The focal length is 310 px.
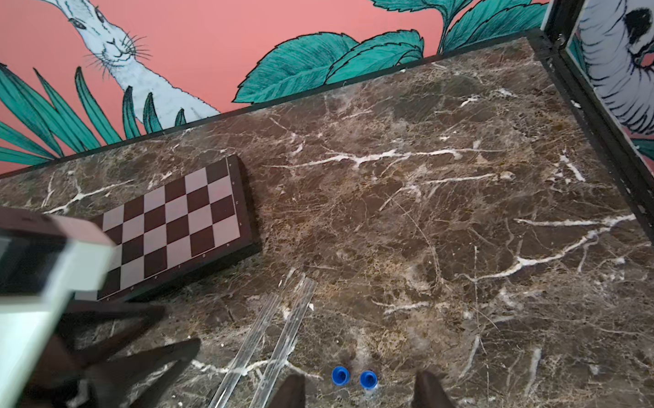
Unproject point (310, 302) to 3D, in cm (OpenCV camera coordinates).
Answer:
(-1.8, 10.7, 35.6)

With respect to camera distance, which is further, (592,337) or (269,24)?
(269,24)

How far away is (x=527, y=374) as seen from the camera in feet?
0.874

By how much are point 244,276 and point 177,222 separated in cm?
11.8

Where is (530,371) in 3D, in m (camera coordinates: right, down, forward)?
(0.190, 0.147, 0.267)

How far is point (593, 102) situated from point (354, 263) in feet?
1.371

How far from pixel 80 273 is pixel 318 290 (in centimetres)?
23.3

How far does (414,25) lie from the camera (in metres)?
0.483

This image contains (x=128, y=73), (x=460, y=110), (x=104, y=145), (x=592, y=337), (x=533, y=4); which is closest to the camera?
(x=592, y=337)

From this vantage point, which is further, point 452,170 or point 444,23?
point 444,23

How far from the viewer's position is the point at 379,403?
291mm

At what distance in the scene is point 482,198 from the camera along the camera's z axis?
35.6 cm

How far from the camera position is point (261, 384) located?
32.9cm

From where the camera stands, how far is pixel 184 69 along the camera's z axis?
523mm

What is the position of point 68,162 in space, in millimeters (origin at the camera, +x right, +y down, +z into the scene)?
(-464, -69, 602)

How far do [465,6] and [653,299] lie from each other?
1.410 ft

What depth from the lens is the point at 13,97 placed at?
541 mm

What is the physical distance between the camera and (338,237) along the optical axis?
1.264ft

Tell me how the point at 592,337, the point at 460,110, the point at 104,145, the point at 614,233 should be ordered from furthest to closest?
the point at 104,145
the point at 460,110
the point at 614,233
the point at 592,337

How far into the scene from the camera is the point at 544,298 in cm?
29.0

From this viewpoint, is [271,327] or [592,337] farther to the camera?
[271,327]

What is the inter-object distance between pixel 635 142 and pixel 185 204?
61.4 centimetres

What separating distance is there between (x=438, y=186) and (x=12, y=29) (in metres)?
0.607
